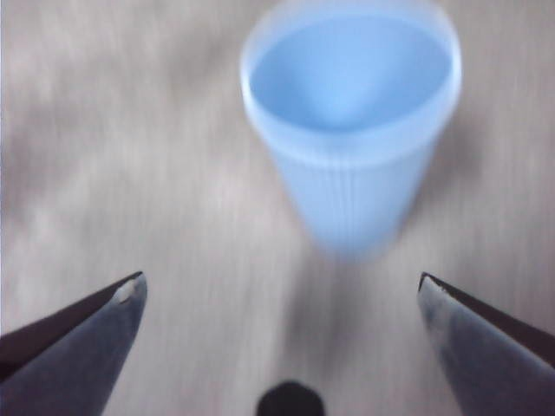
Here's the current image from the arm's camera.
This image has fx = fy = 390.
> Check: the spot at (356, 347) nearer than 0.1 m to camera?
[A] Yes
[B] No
B
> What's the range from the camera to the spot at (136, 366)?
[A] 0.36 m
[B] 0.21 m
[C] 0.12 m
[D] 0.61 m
B
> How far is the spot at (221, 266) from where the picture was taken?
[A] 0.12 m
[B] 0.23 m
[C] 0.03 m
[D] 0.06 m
B
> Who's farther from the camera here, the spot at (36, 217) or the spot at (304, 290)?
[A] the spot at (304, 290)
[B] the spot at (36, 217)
B
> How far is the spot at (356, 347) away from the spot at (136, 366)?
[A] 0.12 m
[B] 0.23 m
A
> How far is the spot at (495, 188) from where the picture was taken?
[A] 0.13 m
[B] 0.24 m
B
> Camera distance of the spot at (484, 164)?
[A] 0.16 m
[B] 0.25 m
B
